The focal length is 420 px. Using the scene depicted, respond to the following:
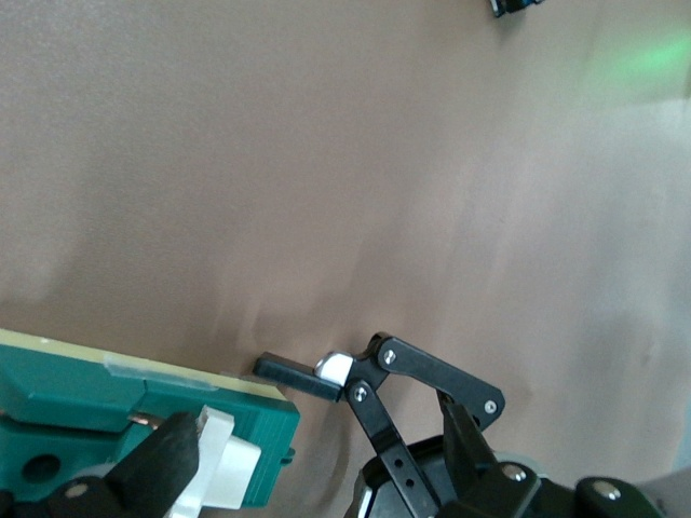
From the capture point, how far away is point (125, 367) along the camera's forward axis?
0.152m

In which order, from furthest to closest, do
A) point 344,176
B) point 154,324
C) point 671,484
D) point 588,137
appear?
point 588,137 > point 671,484 > point 344,176 > point 154,324

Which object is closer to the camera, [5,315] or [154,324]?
[5,315]

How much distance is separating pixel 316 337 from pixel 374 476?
6.9 cm

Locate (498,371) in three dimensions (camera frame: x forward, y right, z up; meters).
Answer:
(0.297, 0.107, -0.079)

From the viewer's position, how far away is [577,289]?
1.109 ft

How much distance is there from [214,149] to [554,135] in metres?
0.239

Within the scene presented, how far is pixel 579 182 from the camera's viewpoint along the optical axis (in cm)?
31.9

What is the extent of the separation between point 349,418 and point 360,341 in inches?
1.68

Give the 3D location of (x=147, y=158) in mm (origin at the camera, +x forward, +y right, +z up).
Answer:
(160, -77, 39)

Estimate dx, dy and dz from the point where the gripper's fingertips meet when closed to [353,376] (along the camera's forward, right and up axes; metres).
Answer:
(0.015, 0.013, 0.010)

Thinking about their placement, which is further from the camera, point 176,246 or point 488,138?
point 488,138

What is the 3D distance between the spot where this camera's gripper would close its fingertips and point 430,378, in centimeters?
4.9

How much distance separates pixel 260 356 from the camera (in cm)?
17.7

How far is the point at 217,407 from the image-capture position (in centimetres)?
15.4

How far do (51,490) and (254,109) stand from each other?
5.97 inches

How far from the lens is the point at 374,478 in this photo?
17.9 cm

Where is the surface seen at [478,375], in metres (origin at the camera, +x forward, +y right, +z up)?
(0.285, 0.089, -0.078)

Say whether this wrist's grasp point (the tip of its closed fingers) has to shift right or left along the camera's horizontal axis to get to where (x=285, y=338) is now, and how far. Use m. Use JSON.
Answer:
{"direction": "left", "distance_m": 0.019}

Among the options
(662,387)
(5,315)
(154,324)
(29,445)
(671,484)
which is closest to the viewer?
(29,445)

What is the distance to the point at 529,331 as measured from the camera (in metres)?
0.311

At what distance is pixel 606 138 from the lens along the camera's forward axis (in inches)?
13.00

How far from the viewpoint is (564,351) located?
34.1 cm

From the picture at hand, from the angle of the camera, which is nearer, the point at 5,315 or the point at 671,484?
the point at 5,315

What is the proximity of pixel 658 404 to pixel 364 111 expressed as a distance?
0.474m

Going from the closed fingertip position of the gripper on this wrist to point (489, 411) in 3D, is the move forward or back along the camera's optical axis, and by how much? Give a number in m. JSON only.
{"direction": "forward", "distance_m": 0.019}

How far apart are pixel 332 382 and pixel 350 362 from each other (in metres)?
0.012
